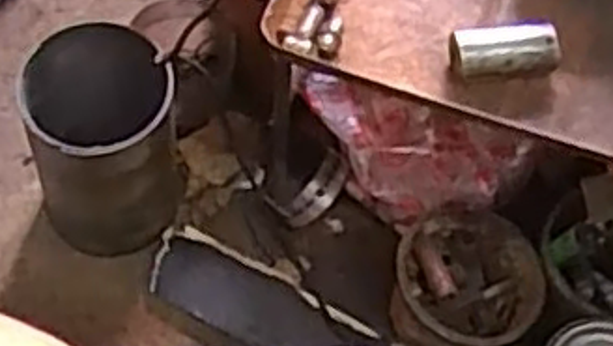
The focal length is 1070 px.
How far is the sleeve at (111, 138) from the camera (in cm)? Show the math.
Edge pixels: (100, 22), (100, 255)
Actual size ≈ 16.1 cm
Size in pixels = 255 - 22 = 233 px
Depth = focal length × actual size / size in pixels = 1070 × 16.1 / 233 = 73.9 cm
